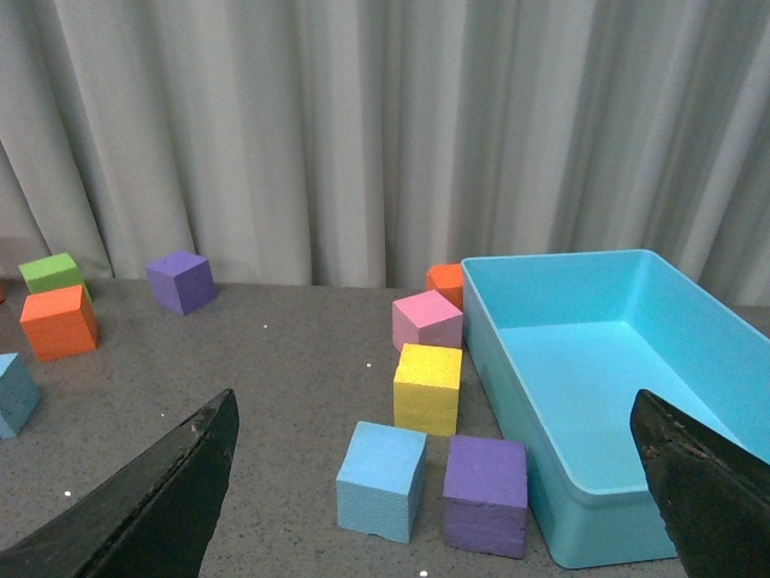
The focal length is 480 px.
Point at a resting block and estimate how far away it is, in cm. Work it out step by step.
Position in the image: (380, 478)
Edge pixels: (368, 532), (392, 427)
Size in pixels = √((392 − 368)² + (532 − 427)²) = 108 px
Actual size ≈ 8.1 cm
Distance from the camera = focal length × actual size ÷ size in pixels = 480 × 8.1 ÷ 108 = 36.0 cm
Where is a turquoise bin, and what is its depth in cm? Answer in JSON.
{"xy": [570, 331], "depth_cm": 59.7}
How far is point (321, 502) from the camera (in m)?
0.397
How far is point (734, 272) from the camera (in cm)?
69.0
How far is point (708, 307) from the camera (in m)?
0.475
